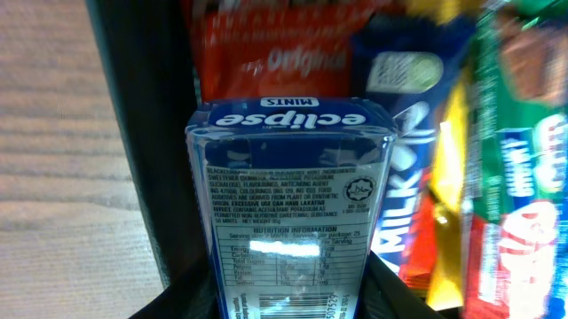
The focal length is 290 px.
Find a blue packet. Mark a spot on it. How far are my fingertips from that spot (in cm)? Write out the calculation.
Where the fingertips would meet: pixel (282, 262), depth ≈ 9.5 cm
Blue packet: pixel (290, 153), depth ≈ 5.9 cm
Forward = object depth − fingertip depth = 5.9 − 9.5 = -3.6 cm
Right of the fingertips ≈ 0.2 cm
Down from the fingertips ≈ -3.5 cm
Distance = √(forward² + right² + down²) = √((-3.6)² + 0.2² + (-3.5)²) = 5.0 cm
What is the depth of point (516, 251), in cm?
10.0
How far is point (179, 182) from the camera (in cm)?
10.6
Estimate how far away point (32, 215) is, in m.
0.162
